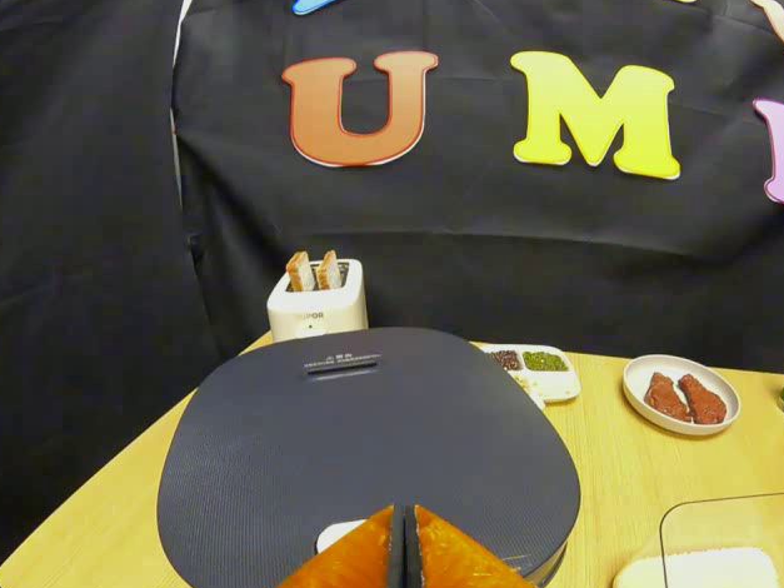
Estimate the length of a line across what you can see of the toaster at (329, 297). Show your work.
Actual span ≈ 12.2 cm
Opposite edges: (266, 307), (364, 292)
Span in pixels = √((364 − 266)² + (307 − 292)²) = 99 px
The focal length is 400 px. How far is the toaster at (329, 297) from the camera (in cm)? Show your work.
Depth = focal length × actual span ÷ span in pixels = 400 × 12.2 ÷ 99 = 49.3 cm
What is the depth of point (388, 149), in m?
0.649
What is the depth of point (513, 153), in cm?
64.0
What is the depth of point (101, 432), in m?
0.625
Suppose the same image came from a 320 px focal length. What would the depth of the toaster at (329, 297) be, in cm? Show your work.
Depth = focal length × actual span ÷ span in pixels = 320 × 12.2 ÷ 99 = 39.4 cm
